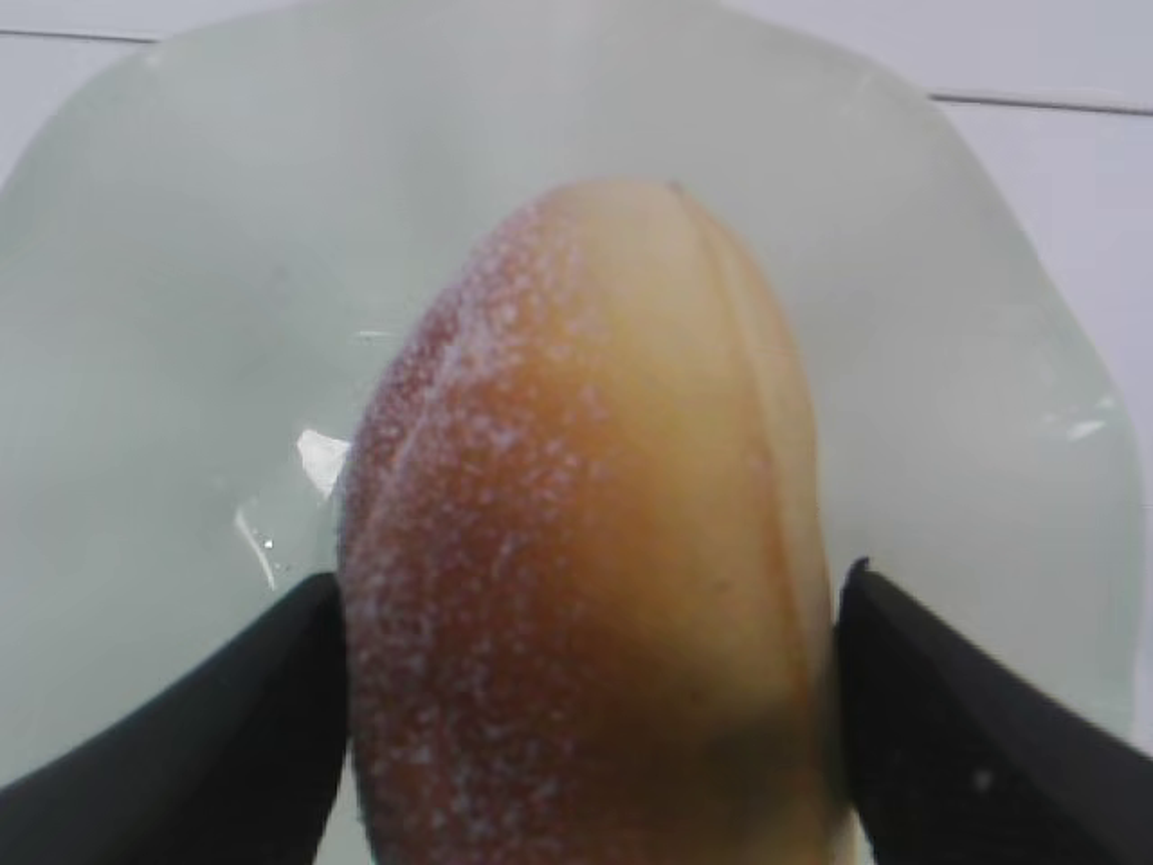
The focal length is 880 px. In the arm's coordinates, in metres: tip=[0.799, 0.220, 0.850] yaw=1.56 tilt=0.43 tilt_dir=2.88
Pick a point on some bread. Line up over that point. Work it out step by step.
Bread: pixel (582, 559)
Where the gripper would land: (593, 636)
Error right in the picture ≈ -0.005 m
Error up in the picture ≈ 0.014 m
Picture right, in the arm's axes = (cos(yaw), sin(yaw)) = (cos(1.56), sin(1.56)) = (0.011, 1.000)
Picture up, in the arm's axes = (-sin(yaw), cos(yaw)) = (-1.000, 0.011)
Move = error right × picture right + error up × picture up = -0.005 × (0.011, 1.000) + 0.014 × (-1.000, 0.011) = (-0.014, -0.005) m
New position = tip + move = (0.799, 0.220) + (-0.014, -0.005) = (0.785, 0.215) m
Distance to move = √((-0.014)² + (-0.005)²) = 0.015 m
Lined up to begin with (within 0.02 m)? 0.015 < 0.02, so yes
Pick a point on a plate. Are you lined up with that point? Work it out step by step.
Plate: pixel (235, 224)
Where the gripper would land: (593, 636)
Error right in the picture ≈ -0.062 m
Error up in the picture ≈ 0.067 m
Picture right, in the arm's axes = (cos(yaw), sin(yaw)) = (cos(1.56), sin(1.56)) = (0.011, 1.000)
Picture up, in the arm's axes = (-sin(yaw), cos(yaw)) = (-1.000, 0.011)
Move = error right × picture right + error up × picture up = -0.062 × (0.011, 1.000) + 0.067 × (-1.000, 0.011) = (-0.068, -0.061) m
New position = tip + move = (0.799, 0.220) + (-0.068, -0.061) = (0.731, 0.159) m
Distance to move = √((-0.068)² + (-0.061)²) = 0.091 m
Lined up (within 0.02 m)? 0.091 ≥ 0.02, so no
